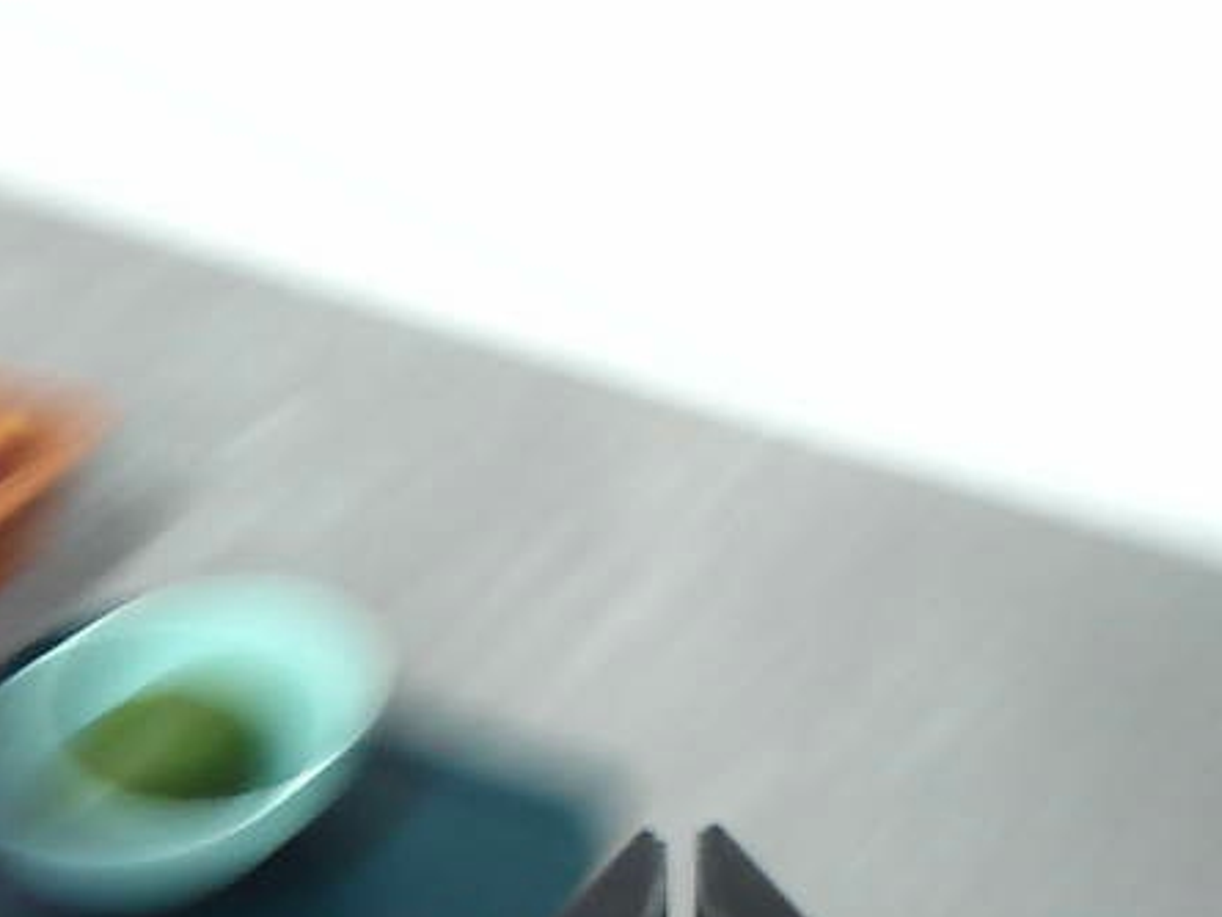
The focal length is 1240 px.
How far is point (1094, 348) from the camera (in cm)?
71.6
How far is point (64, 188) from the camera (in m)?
0.917
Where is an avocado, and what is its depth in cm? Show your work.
Position in the image: (172, 744)
Opposite edges: (163, 689), (163, 799)
Size in the image = 799 - 689 = 110 px
Real size ≈ 4.1 cm
Depth = focal length * real size / size in the image = 1240 * 4.1 / 110 = 46.2 cm
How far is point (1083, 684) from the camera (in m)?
0.610
